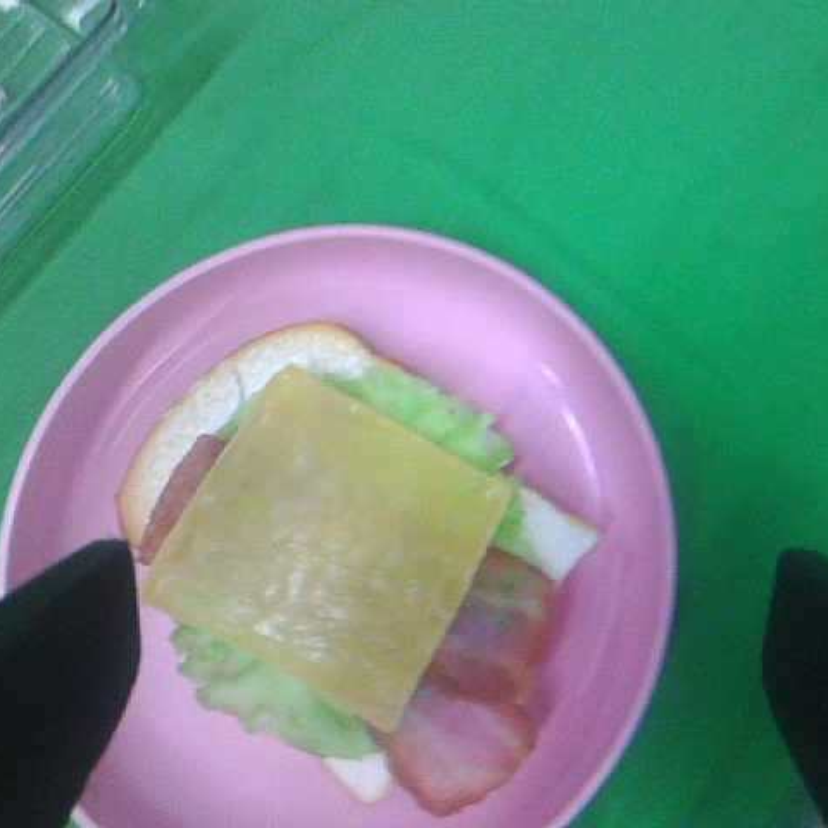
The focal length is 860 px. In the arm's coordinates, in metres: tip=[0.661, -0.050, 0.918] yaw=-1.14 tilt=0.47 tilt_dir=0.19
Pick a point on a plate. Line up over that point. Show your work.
Plate: pixel (433, 302)
Going straight down, the gripper lands at: (389, 526)
Error right in the image ≈ 0.015 m
Error up in the image ≈ 0.077 m
Image right, in the arm's axes = (cos(yaw), sin(yaw)) = (cos(-1.14), sin(-1.14)) = (0.418, -0.909)
Image up, in the arm's axes = (-sin(yaw), cos(yaw)) = (0.909, 0.418)
Move = error right · image right + error up · image up = 0.015 · (0.418, -0.909) + 0.077 · (0.909, 0.418) = (0.076, 0.019) m
Target = tip + move = (0.661, -0.050) + (0.076, 0.019) = (0.737, -0.031) m
Distance to move = √(0.076² + 0.019²) = 0.078 m
Lined up already (within 0.02 m)? 0.078 ≥ 0.02, so no
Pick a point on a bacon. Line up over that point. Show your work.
Bacon: pixel (456, 749)
Going straight down, the gripper lands at: (389, 526)
Error right in the image ≈ 0.020 m
Error up in the image ≈ -0.065 m
Image right, in the arm's axes = (cos(yaw), sin(yaw)) = (cos(-1.14), sin(-1.14)) = (0.418, -0.909)
Image up, in the arm's axes = (-sin(yaw), cos(yaw)) = (0.909, 0.418)
Move = error right · image right + error up · image up = 0.020 · (0.418, -0.909) + (-0.065) · (0.909, 0.418) = (-0.051, -0.045) m
Target = tip + move = (0.661, -0.050) + (-0.051, -0.045) = (0.610, -0.095) m
Distance to move = √((-0.051)² + (-0.045)²) = 0.068 m
Lined up already (within 0.02 m)? 0.068 ≥ 0.02, so no
